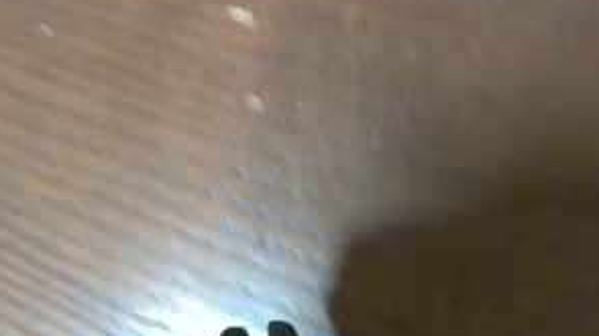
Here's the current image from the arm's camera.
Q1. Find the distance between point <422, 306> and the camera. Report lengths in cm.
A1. 12.0 centimetres

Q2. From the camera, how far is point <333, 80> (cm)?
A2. 12.6 centimetres

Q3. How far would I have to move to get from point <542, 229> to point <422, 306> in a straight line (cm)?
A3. 2.4 centimetres

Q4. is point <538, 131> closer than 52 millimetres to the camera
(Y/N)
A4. N

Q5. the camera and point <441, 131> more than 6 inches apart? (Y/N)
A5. N

